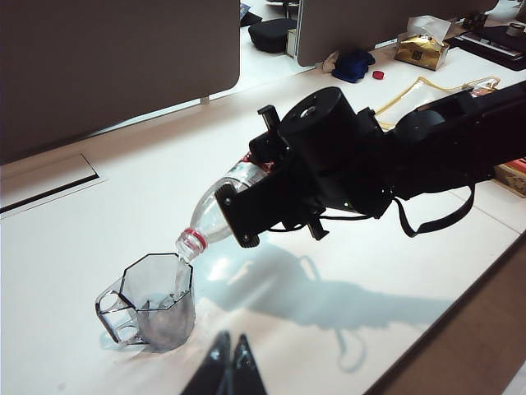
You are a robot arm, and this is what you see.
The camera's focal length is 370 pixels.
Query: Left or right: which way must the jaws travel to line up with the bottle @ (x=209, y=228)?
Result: left
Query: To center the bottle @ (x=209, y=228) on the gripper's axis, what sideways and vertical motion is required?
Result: 6.1 cm to the left / 15.2 cm down
